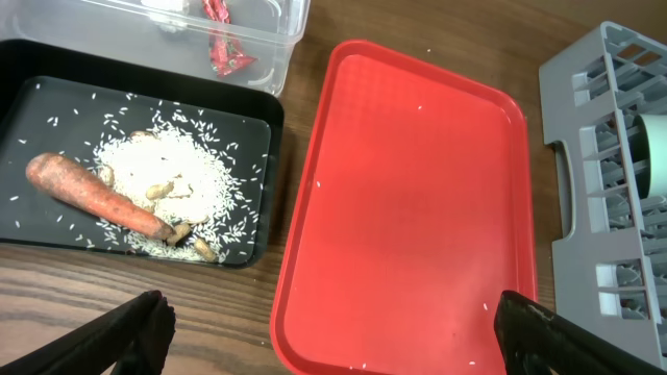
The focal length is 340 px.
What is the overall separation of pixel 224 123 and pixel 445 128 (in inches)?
11.16

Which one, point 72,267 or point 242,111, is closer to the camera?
point 72,267

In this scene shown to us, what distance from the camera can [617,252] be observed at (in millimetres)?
369

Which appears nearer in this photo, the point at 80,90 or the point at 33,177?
the point at 33,177

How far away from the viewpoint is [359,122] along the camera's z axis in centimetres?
42.0

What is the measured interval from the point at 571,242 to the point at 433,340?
0.22m

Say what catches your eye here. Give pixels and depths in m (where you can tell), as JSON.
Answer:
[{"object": "black tray", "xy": [43, 63], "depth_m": 0.325}, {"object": "red wrapper", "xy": [225, 47], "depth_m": 0.329}, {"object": "clear tub", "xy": [292, 30]}]

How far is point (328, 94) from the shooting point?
0.41 m

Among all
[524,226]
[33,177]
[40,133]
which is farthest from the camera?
[524,226]

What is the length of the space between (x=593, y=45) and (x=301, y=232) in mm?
479

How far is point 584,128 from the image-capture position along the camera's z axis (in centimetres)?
44.6

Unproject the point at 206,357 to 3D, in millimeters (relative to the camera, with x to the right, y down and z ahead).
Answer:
(-112, 150, 297)

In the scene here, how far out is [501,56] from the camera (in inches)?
21.31

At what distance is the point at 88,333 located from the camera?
67 mm

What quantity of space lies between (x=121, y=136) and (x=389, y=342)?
34.1cm

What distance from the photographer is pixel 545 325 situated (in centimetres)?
7.3

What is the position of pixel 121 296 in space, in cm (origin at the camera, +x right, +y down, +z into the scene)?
(-18.7, 9.5, 29.5)

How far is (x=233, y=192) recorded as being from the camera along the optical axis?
35.1cm
